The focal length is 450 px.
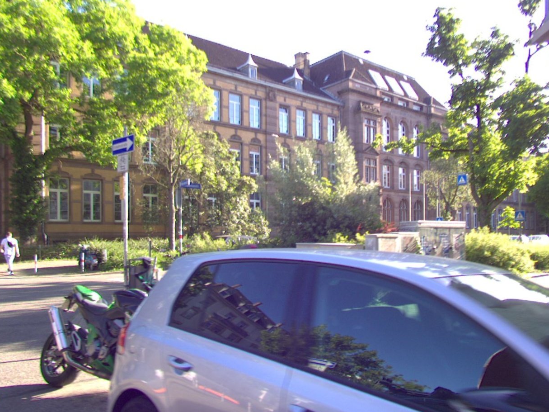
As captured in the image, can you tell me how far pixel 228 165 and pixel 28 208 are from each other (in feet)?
44.6

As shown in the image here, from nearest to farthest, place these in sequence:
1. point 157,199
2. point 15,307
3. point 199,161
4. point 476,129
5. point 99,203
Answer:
point 15,307 → point 476,129 → point 199,161 → point 99,203 → point 157,199

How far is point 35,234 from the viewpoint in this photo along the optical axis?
27.1 metres

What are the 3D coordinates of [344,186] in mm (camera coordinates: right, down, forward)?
(1677, -439, 10672)

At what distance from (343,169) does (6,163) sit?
95.4 feet

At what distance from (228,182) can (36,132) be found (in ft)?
43.2

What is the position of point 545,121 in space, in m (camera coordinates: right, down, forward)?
(9.69, -2.93, 16.01)

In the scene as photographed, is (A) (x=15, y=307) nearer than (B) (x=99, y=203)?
Yes

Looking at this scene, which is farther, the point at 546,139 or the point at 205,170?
the point at 205,170

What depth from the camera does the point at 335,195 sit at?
1095cm

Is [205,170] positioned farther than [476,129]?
Yes

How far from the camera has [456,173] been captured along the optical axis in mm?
39779

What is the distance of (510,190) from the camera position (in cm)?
2223

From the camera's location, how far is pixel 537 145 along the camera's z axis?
1564 cm

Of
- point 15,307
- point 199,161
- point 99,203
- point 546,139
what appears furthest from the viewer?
point 99,203

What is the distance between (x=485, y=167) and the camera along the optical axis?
2188 centimetres

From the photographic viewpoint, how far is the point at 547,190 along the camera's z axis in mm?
28803

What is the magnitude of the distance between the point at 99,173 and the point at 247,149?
13541 mm

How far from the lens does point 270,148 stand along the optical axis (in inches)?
1694

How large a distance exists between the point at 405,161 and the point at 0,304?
169 ft

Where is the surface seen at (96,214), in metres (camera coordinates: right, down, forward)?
(-15.63, 0.73, 40.01)

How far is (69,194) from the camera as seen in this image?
3876 cm

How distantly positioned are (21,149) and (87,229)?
7.74 metres
